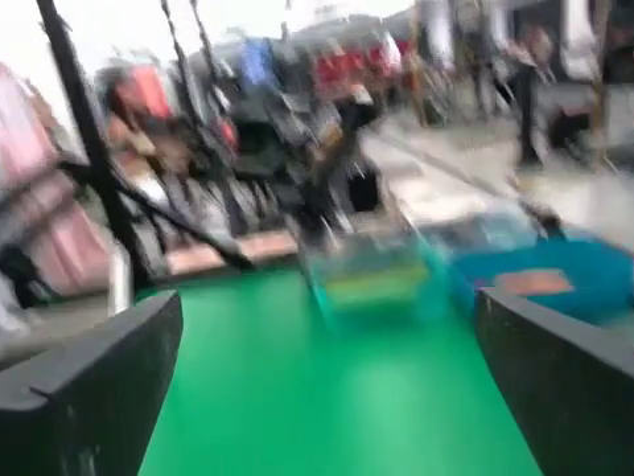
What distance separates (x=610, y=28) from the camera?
9.979 feet

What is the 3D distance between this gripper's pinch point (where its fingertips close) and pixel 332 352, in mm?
497

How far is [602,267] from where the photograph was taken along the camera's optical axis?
1.927 feet

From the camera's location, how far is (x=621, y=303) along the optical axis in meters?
0.528

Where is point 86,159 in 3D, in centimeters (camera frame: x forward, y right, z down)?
(77.9, -43.4, -14.8)

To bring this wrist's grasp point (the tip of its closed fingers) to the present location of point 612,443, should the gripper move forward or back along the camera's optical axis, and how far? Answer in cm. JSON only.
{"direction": "back", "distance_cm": 3.9}

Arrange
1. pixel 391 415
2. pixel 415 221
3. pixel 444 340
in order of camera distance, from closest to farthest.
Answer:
1. pixel 391 415
2. pixel 444 340
3. pixel 415 221

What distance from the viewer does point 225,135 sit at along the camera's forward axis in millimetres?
676

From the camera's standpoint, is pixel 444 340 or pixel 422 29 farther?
pixel 422 29

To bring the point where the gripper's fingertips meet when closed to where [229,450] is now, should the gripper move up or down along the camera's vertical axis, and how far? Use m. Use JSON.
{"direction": "down", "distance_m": 0.208}

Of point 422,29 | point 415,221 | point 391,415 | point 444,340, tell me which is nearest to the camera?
point 391,415

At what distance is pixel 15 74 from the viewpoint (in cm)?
321.6

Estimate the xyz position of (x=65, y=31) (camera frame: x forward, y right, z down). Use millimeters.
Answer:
(715, -439, -361)

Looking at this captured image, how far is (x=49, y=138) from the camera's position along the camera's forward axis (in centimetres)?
348.9

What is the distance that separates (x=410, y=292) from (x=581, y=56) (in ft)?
12.757

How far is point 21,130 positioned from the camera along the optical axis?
3.200 m

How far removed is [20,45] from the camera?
3216 millimetres

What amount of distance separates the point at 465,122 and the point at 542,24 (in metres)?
1.166

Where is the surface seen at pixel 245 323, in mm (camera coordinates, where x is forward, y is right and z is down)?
(705, -120, 141)

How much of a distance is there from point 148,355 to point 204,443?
0.443 metres

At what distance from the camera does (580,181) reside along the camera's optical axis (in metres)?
3.390

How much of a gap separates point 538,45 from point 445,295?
4.020 metres

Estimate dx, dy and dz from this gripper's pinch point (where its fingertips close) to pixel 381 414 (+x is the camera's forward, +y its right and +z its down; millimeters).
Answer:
(358, 66, 170)

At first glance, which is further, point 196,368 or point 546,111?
point 546,111

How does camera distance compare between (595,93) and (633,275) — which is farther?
(595,93)

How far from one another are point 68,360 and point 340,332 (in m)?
0.567

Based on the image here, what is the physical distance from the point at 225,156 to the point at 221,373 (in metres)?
0.307
